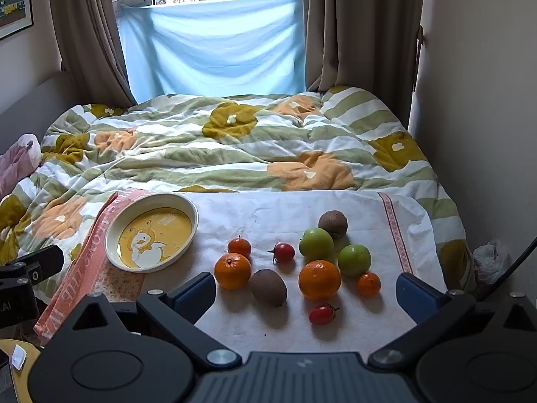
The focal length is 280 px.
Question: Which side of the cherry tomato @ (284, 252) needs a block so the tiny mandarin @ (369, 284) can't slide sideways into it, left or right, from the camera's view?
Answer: right

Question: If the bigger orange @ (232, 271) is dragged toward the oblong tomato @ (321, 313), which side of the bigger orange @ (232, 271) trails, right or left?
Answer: left

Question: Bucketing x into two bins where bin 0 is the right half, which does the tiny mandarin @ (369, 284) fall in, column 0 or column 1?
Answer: column 0

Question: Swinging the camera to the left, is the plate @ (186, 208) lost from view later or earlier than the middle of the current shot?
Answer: later

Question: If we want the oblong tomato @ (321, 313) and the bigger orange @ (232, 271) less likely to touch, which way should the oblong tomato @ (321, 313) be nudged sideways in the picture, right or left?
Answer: right

